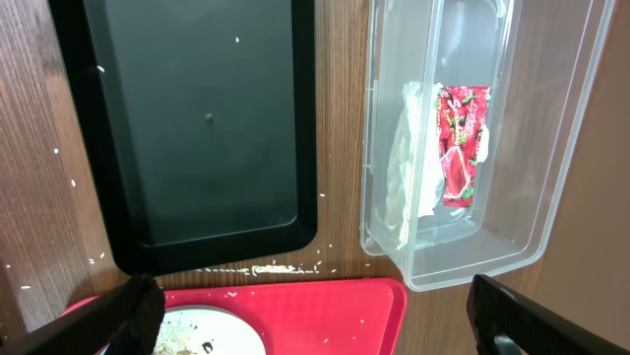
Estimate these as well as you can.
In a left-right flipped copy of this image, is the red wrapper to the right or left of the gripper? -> left
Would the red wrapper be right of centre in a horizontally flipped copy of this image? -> no
